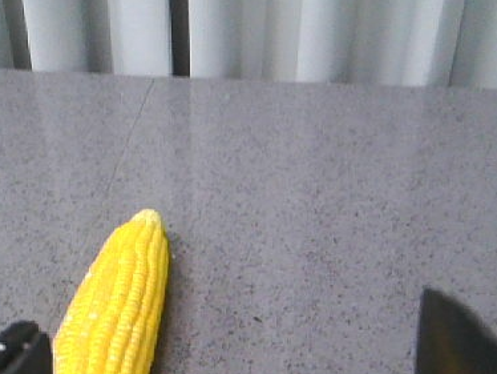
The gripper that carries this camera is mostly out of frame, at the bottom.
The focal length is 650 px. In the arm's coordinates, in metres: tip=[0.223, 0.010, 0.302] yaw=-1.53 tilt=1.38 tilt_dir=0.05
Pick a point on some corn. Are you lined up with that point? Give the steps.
Corn: at (114, 333)
Going straight down, the gripper lands: below the image
Gap right in the image ≈ -0.064 m
Gap up in the image ≈ 0.158 m
Image right, in the arm's axes = (cos(yaw), sin(yaw)) = (cos(-1.53), sin(-1.53)) = (0.041, -0.999)
Image up, in the arm's axes = (-sin(yaw), cos(yaw)) = (0.999, 0.041)
Move = gap right × image right + gap up × image up = -0.064 × (0.041, -0.999) + 0.158 × (0.999, 0.041) = (0.155, 0.070) m
Target = tip + move = (0.223, 0.010) + (0.155, 0.070) = (0.378, 0.080) m
Distance to move = √(0.155² + 0.070²) = 0.170 m
Lined up (within 0.02 m)? 0.170 ≥ 0.02, so no
